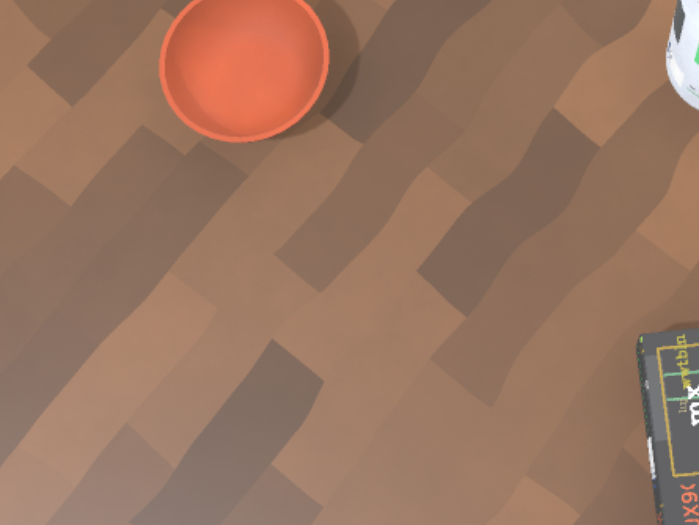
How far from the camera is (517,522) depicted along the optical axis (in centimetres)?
68.8

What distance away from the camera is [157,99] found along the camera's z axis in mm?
773

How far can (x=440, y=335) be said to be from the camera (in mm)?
717

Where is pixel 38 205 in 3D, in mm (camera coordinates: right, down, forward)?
(-173, -32, 768)

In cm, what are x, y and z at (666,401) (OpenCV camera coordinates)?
(15.7, 6.9, 65.4)

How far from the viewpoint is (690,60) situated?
676 millimetres

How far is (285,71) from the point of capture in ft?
2.499

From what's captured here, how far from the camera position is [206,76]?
2.515ft

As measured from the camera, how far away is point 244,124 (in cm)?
75.5

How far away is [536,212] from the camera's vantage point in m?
0.725

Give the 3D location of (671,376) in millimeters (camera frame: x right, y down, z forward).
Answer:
(160, 56, 656)

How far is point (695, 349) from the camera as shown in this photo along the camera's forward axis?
2.158ft
